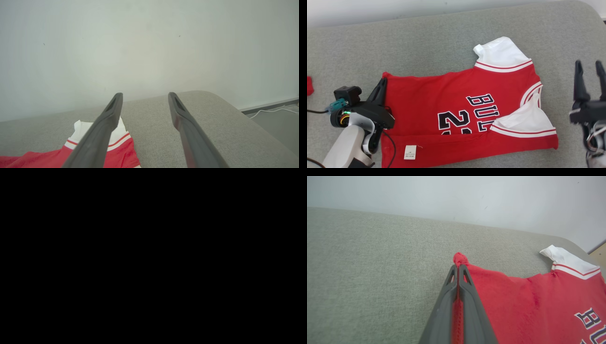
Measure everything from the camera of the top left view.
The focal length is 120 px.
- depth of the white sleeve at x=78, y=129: 260 millimetres
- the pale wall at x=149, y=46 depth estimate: 487 millimetres
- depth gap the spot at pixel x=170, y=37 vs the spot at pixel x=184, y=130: 407 millimetres
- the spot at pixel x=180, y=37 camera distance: 480 millimetres
